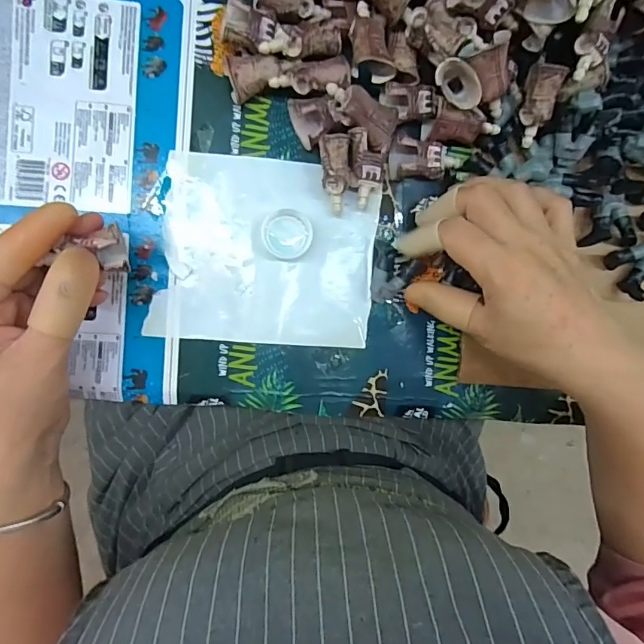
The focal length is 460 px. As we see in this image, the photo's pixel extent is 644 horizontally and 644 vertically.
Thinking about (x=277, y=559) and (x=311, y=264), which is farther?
(x=311, y=264)

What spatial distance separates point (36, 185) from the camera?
0.281 metres

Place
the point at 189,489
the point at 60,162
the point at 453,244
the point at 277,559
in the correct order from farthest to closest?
the point at 189,489
the point at 60,162
the point at 453,244
the point at 277,559

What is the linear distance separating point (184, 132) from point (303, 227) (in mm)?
98

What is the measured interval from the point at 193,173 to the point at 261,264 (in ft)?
0.243

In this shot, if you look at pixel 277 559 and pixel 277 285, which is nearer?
pixel 277 559

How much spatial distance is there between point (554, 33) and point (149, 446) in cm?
43.8

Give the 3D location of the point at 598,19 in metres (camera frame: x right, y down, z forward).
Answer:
(0.169, -0.185, 0.275)

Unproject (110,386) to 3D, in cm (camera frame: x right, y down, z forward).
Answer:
(-13.8, 4.2, 29.5)

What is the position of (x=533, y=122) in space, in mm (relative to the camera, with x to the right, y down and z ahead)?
(137, -130, 294)

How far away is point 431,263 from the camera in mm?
316

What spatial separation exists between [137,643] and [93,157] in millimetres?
264

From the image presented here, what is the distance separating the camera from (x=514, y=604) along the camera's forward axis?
0.655ft

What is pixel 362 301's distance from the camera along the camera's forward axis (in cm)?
31.1

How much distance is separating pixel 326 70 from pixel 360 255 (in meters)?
0.116

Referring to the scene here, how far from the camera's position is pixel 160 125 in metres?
0.287

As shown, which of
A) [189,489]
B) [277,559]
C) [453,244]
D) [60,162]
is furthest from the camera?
[189,489]

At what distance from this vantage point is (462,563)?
0.705 ft

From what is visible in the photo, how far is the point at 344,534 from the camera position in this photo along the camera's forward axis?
9.04 inches

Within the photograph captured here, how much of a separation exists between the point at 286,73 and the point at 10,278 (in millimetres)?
201

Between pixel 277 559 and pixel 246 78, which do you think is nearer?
pixel 277 559

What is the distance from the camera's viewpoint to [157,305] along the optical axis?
0.969ft

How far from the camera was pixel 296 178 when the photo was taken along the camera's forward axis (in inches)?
11.77
